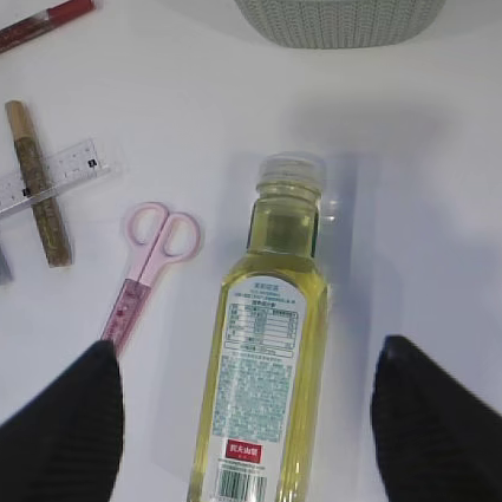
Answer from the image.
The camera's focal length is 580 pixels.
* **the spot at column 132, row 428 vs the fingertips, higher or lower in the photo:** lower
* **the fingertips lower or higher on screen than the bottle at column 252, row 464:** higher
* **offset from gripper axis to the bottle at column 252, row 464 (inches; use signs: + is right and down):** [0.2, 6.0]
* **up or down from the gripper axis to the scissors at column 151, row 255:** down
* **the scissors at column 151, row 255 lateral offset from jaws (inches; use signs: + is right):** -2.3
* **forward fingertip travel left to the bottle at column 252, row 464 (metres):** 0.117
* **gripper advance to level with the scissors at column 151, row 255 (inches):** 9.7
